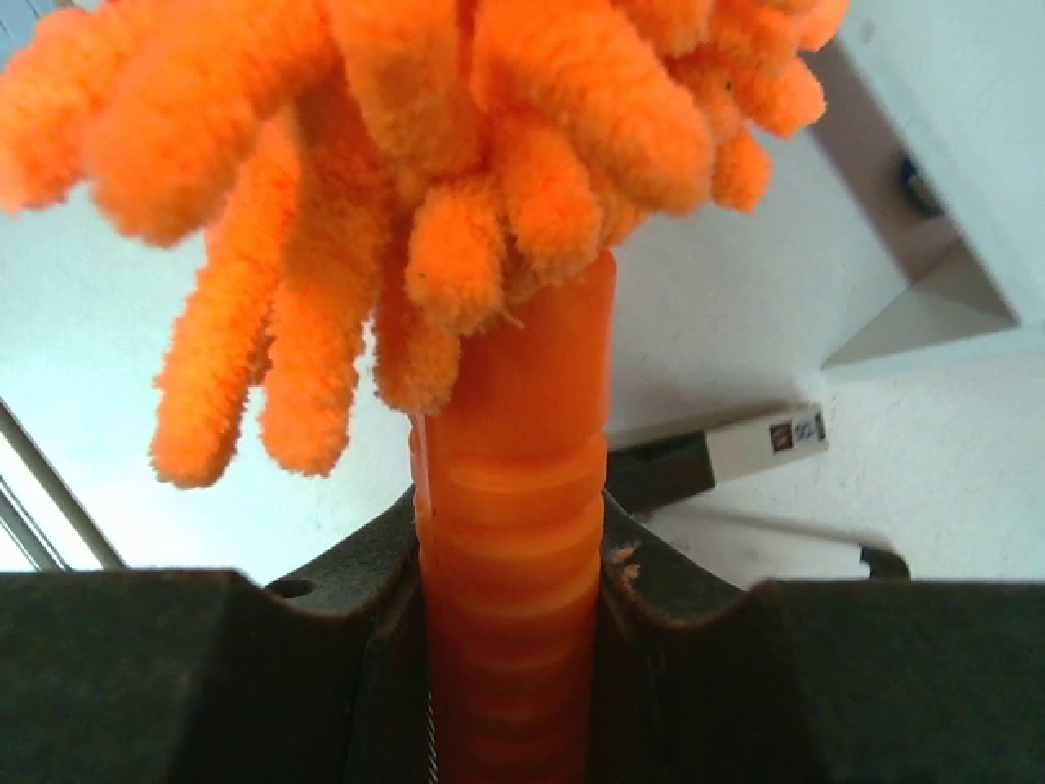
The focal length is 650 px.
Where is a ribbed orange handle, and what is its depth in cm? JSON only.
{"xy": [510, 464], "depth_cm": 7.6}
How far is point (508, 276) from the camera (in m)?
0.062
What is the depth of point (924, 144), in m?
0.239
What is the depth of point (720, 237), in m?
0.350
